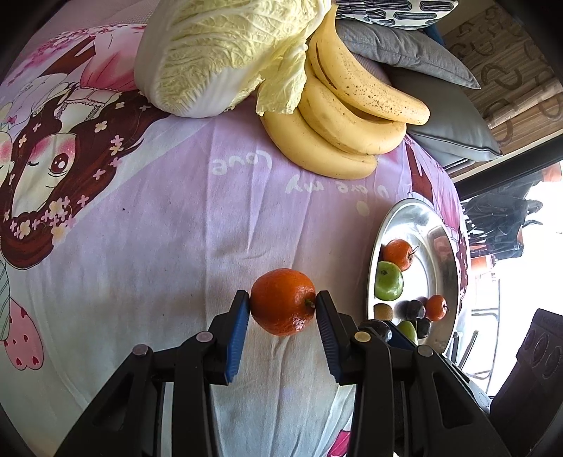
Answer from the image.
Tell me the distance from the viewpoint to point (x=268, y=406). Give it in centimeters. 13.3
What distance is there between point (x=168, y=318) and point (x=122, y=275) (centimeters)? 4.2
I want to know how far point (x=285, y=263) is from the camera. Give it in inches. 6.6
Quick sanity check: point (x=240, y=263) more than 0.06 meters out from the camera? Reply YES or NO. YES
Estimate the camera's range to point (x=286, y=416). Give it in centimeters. 13.5
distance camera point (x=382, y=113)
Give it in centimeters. 15.9
